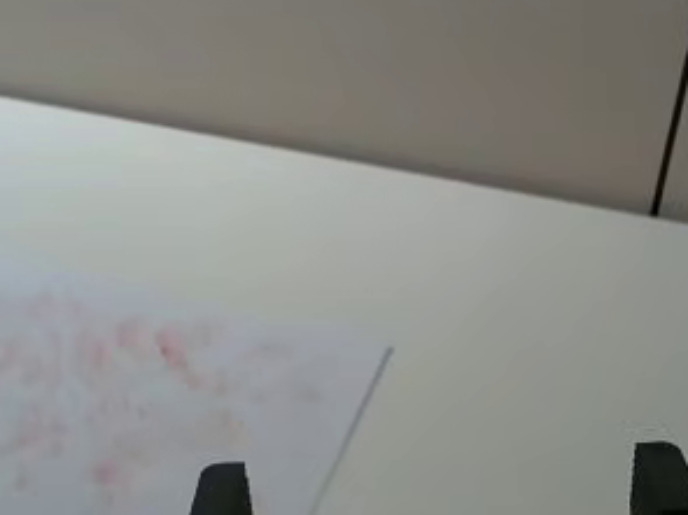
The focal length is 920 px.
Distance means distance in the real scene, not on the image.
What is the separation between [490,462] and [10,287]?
0.229 meters

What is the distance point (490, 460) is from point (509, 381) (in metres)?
0.048

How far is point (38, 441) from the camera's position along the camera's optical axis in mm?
346

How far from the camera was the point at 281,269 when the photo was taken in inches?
17.61

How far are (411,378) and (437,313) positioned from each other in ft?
0.158

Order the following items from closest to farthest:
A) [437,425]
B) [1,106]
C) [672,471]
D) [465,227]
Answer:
1. [672,471]
2. [437,425]
3. [465,227]
4. [1,106]

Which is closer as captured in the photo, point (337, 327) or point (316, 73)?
point (337, 327)

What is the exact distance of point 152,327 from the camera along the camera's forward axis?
40.6cm

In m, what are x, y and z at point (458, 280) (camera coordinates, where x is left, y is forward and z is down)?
(-0.056, 0.446, 0.011)

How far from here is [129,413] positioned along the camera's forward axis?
1.183ft

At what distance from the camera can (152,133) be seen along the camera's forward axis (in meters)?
0.570

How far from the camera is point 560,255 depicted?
0.471 m

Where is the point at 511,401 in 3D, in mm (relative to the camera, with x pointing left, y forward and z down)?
(-70, 374, 60)

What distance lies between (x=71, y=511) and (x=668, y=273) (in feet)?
1.000

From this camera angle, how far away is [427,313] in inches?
16.64

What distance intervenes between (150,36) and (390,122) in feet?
0.523

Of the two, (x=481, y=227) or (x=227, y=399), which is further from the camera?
(x=481, y=227)

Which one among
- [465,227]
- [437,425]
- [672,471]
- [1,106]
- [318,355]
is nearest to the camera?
[672,471]

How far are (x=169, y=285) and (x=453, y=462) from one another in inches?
6.39

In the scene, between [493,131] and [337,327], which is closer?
[337,327]

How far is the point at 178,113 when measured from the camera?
60.0 cm

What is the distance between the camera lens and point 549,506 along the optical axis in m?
0.328

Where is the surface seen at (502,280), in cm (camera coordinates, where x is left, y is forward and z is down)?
(-7.9, 44.8, 1.1)
